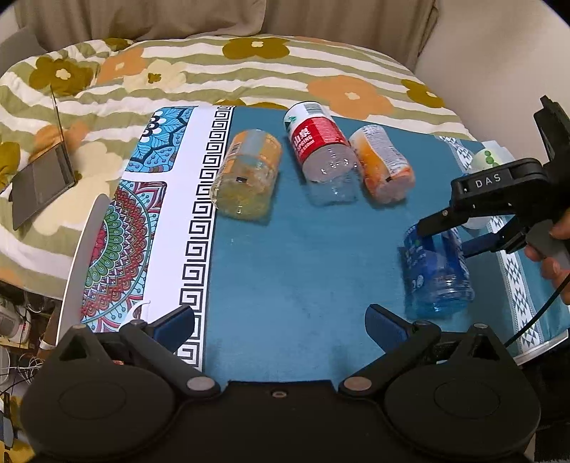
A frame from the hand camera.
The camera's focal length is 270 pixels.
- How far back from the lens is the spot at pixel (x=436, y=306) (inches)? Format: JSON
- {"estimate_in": 8.6}
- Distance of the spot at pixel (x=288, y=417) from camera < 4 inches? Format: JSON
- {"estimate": true}
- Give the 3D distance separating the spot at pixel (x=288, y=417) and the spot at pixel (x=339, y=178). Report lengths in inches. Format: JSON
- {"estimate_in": 9.8}
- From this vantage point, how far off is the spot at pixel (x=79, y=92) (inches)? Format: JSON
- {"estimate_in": 26.1}
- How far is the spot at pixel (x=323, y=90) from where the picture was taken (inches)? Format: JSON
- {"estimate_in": 28.6}
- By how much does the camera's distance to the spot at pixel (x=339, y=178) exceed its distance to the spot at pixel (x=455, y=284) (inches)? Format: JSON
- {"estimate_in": 2.7}
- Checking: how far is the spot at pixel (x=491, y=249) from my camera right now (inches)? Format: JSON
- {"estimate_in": 8.4}
